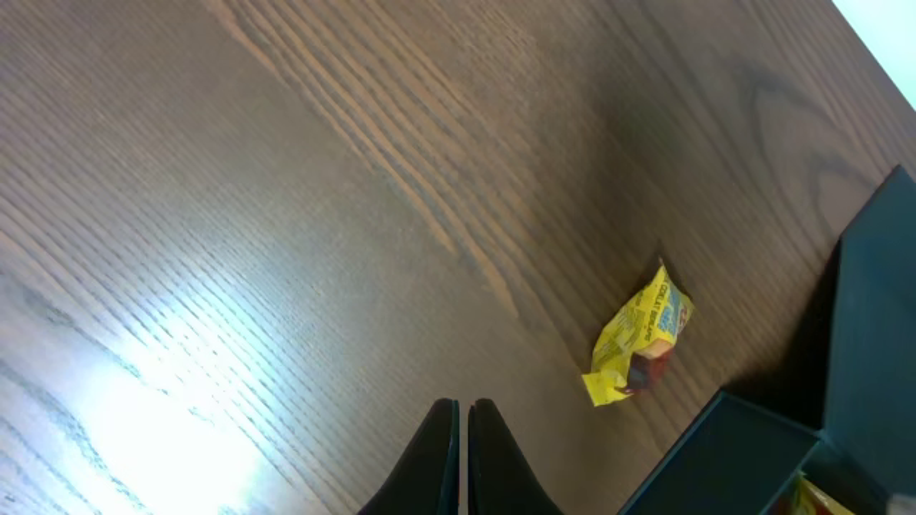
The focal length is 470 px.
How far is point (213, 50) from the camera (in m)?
0.284
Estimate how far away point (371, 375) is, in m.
0.305
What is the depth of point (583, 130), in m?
0.326
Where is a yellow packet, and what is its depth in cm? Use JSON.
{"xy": [637, 338], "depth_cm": 30.2}
